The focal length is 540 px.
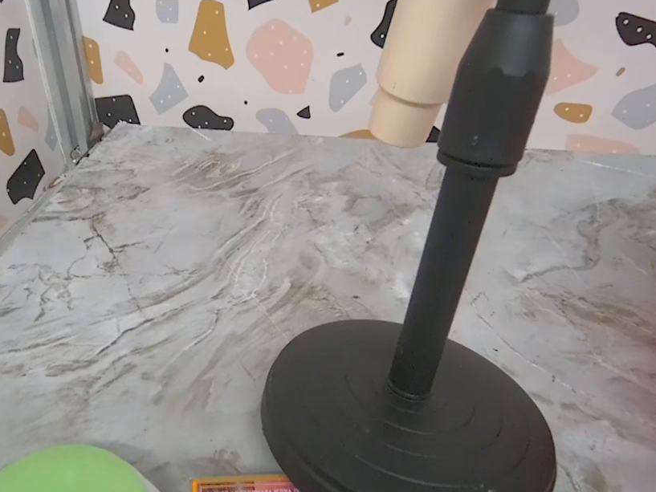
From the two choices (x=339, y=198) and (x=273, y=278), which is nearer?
(x=273, y=278)

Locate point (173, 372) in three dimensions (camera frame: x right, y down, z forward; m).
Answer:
(-0.080, 0.061, 0.264)

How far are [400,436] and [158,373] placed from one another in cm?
12.3

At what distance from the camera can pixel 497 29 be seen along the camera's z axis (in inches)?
6.73

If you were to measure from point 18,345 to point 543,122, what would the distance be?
1.426 ft

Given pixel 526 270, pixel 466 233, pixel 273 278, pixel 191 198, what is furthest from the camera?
pixel 191 198

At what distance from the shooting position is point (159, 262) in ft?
1.100

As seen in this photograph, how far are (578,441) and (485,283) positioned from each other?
0.102 m

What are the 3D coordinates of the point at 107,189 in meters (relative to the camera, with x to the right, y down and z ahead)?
(-0.174, -0.041, 0.401)

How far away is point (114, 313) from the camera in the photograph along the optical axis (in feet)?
0.965

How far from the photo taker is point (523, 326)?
12.49 inches

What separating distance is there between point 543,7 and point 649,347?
0.666ft

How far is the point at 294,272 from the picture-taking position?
0.336 metres

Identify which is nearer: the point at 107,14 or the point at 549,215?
the point at 549,215

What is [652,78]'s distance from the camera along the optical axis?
482 mm

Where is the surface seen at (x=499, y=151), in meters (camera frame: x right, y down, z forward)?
(0.048, -0.026, 0.182)

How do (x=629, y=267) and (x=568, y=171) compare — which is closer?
(x=629, y=267)

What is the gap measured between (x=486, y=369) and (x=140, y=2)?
0.396 m

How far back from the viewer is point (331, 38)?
0.473 metres

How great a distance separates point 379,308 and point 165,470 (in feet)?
0.487

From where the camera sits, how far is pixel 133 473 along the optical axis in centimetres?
18.3

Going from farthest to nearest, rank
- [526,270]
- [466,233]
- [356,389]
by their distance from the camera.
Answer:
[526,270]
[356,389]
[466,233]

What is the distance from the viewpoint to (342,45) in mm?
476
